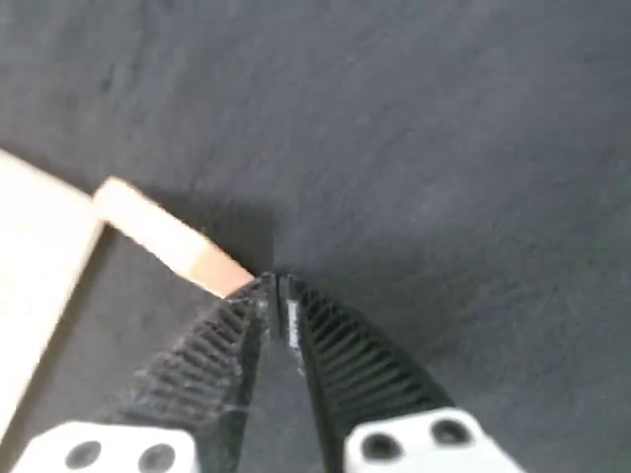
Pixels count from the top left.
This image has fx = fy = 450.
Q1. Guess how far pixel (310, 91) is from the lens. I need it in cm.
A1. 10.4 cm

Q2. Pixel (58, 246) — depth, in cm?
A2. 10.9 cm

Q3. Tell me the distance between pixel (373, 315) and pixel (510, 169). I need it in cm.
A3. 5.3 cm

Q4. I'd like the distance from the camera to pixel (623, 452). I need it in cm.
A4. 14.8 cm

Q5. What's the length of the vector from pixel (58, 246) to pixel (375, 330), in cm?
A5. 7.9 cm

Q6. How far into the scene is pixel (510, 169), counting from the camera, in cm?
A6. 11.3 cm

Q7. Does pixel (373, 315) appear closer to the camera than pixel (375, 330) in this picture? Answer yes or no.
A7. no

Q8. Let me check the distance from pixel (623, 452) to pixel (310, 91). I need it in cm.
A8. 15.6 cm

